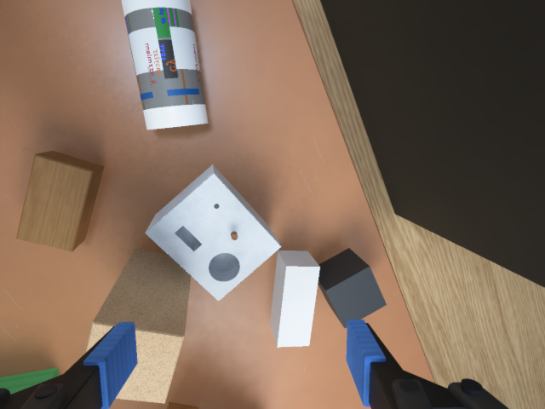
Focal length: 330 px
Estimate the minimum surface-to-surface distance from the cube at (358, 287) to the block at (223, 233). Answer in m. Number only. 0.07
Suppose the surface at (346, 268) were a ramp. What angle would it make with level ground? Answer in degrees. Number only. 90
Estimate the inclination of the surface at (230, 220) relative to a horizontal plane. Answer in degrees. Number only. 0
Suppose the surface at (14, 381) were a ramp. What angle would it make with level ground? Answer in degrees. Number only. 90
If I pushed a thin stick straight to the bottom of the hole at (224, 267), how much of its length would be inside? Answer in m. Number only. 0.02
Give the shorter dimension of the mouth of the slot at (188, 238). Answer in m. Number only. 0.01
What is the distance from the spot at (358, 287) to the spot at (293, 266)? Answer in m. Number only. 0.07
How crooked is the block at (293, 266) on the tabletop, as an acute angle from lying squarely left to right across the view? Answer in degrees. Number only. 84
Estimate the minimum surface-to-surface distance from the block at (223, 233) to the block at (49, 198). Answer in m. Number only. 0.05
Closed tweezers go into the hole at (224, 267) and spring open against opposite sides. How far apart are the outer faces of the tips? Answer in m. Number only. 0.03
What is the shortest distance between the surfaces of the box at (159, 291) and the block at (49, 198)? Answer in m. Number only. 0.04
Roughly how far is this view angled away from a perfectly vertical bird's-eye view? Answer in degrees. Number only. 18
